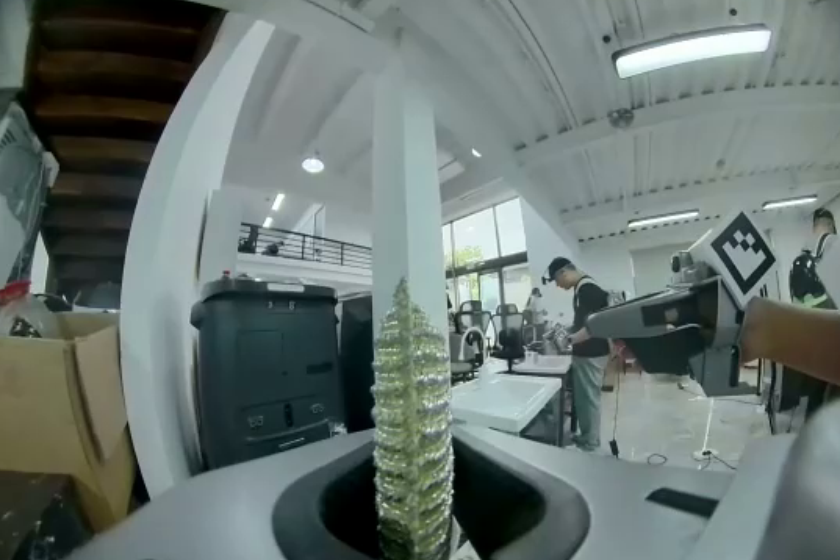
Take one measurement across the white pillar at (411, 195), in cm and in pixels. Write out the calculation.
Actual span ≈ 30.0 cm
Edge pixels: (373, 197), (439, 194)
Apparent span = √((439 - 373)² + (197 - 194)²) = 66 px
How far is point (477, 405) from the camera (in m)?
1.00
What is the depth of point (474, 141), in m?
1.74
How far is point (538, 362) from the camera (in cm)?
196.4
